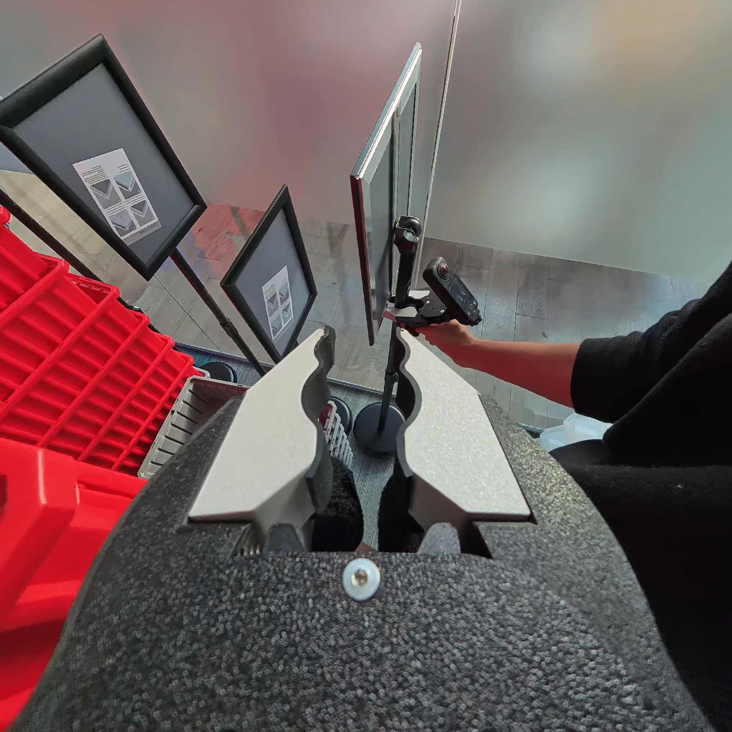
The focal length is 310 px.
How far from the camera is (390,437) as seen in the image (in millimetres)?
1343

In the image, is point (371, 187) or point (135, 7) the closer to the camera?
point (371, 187)

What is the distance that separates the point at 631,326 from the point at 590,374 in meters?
1.71

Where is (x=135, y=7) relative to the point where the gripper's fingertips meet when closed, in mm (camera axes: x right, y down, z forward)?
(-357, -540, 323)

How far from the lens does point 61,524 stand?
3.48 inches

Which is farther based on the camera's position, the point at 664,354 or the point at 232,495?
the point at 664,354

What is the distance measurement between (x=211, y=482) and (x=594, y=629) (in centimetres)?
7.4

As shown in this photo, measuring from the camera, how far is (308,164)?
0.62 m

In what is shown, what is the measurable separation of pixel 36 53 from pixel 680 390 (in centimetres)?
109.4

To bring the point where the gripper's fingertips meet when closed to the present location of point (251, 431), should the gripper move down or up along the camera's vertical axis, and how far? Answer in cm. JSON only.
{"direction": "down", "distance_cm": 3.2}

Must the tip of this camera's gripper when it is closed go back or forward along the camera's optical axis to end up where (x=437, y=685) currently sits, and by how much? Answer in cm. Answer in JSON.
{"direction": "back", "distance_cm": 11.3}

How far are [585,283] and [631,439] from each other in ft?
6.25

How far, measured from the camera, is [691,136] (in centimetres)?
42.6

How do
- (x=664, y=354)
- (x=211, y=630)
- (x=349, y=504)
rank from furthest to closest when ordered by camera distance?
1. (x=664, y=354)
2. (x=349, y=504)
3. (x=211, y=630)

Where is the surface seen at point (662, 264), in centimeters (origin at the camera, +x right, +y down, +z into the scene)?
(56.8, -19.5, 58.8)

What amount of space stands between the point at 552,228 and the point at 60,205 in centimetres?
248.6

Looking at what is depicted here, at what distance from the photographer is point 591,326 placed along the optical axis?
5.359 feet

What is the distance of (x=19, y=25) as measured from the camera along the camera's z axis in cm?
54.1

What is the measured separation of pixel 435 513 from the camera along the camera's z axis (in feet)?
0.22

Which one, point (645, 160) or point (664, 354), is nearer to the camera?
point (664, 354)

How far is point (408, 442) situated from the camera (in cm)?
7.8

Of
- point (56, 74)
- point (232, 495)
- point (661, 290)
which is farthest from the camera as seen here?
point (661, 290)

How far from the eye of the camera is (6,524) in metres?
0.08

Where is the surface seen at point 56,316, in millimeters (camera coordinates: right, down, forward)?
(-548, -87, 544)

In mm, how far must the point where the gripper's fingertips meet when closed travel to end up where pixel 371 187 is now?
226

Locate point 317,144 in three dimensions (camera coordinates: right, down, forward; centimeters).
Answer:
(-9.2, -41.7, 57.9)

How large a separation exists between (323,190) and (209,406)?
0.66m
